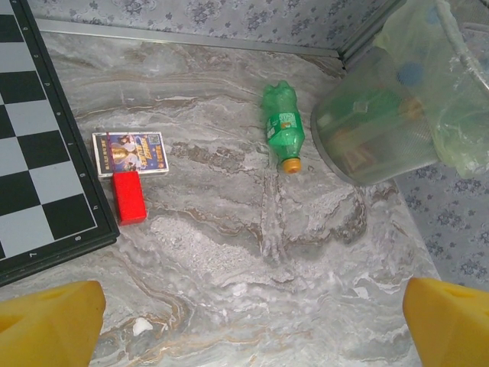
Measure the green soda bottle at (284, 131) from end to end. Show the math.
Physical size ≈ 15.5 cm
Edge pixels: (275, 87), (293, 173)
Size in pixels = √((293 - 275)² + (173 - 87)²) = 88 px
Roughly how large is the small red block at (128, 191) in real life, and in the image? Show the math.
Physical size ≈ 6.3 cm
Edge pixels: (125, 172), (133, 223)
Size in pixels = √((133 - 125)² + (223 - 172)²) = 52 px
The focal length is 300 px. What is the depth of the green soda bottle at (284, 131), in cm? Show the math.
Depth = focal length · physical size / size in pixels = 300 · 15.5 / 88 = 52.8 cm
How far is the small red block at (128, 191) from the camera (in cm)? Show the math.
Depth = focal length · physical size / size in pixels = 300 · 6.3 / 52 = 36.3 cm
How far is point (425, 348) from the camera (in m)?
0.083
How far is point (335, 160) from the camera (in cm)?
55.5
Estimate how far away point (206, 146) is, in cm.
46.8
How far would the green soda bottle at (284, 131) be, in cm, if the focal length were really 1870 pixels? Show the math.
Depth = focal length · physical size / size in pixels = 1870 · 15.5 / 88 = 329.4 cm
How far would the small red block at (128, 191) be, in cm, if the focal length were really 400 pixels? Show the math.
Depth = focal length · physical size / size in pixels = 400 · 6.3 / 52 = 48.5 cm
